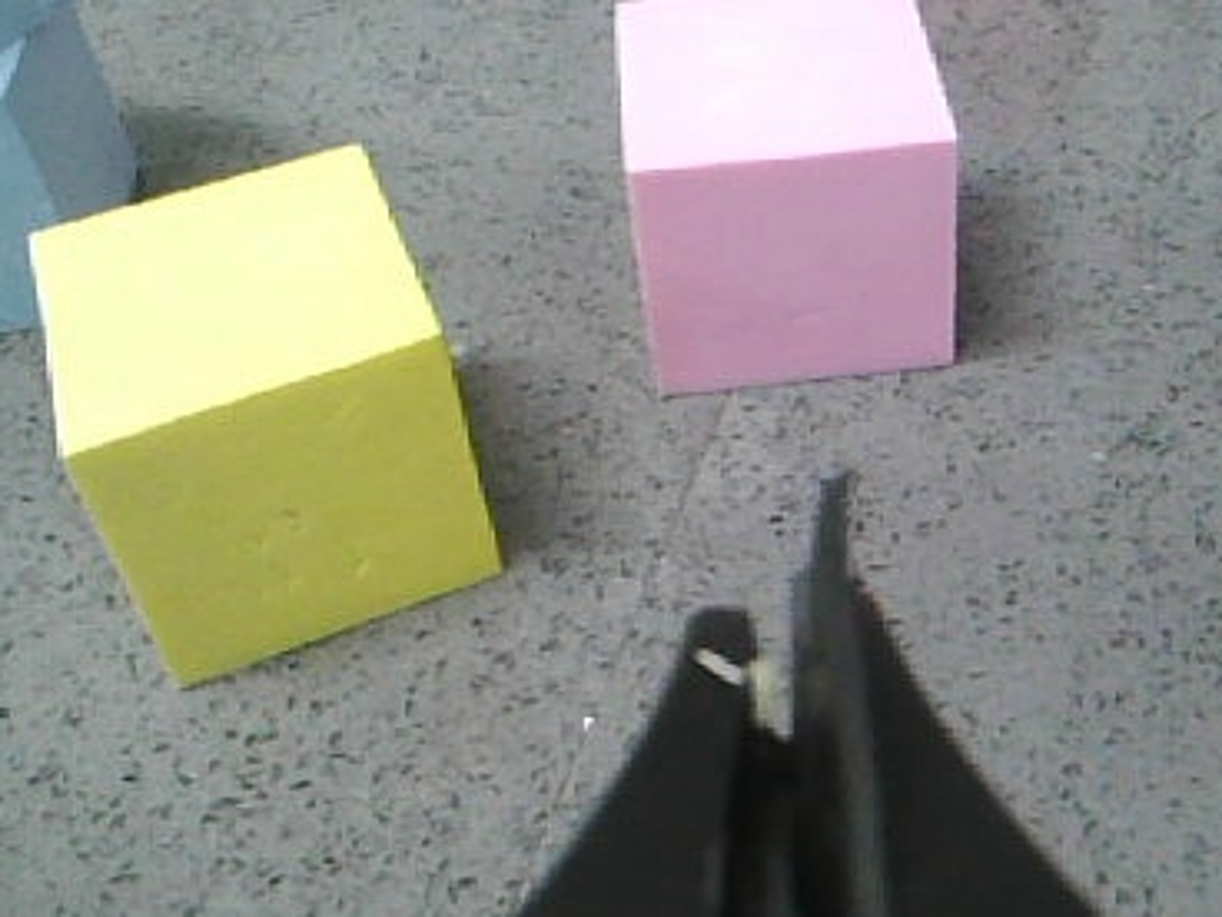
* **Euclidean the pink cube @ (785, 121)–the yellow cube @ (254, 377):** 10.8 centimetres
* **width across the yellow cube @ (254, 377):** 6.0 centimetres
* **the pink cube @ (785, 121) camera range:** 30.9 centimetres
* **depth to the yellow cube @ (254, 377):** 26.2 centimetres
